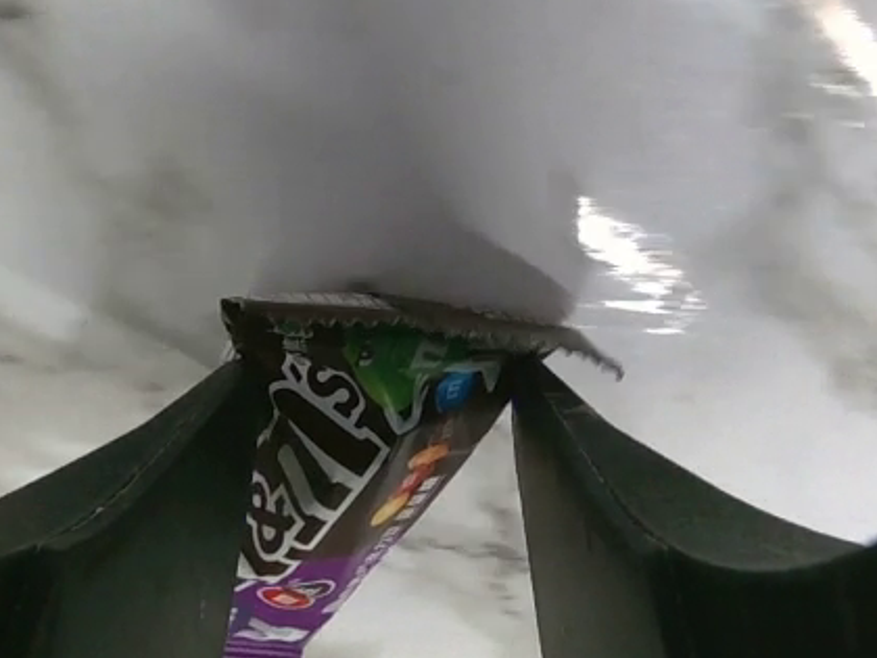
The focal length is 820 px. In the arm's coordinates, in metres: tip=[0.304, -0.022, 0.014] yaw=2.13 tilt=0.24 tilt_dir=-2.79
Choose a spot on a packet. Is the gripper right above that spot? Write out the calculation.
Packet: at (387, 385)
Going straight down, the gripper lands at: (383, 378)
Error right in the picture ≈ 0.000 m
Error up in the picture ≈ 0.013 m
Picture right, in the arm's axes = (cos(yaw), sin(yaw)) = (cos(2.13), sin(2.13)) = (-0.531, 0.848)
Picture up, in the arm's axes = (-sin(yaw), cos(yaw)) = (-0.848, -0.531)
Move = error right · picture right + error up · picture up = 0.000 · (-0.531, 0.848) + 0.013 · (-0.848, -0.531) = (-0.011, -0.007) m
Goal = tip + move = (0.304, -0.022) + (-0.011, -0.007) = (0.293, -0.029) m
Length of the move = √((-0.011)² + (-0.007)²) = 0.013 m
Lined up (within 0.02 m)? 0.013 < 0.02, so yes
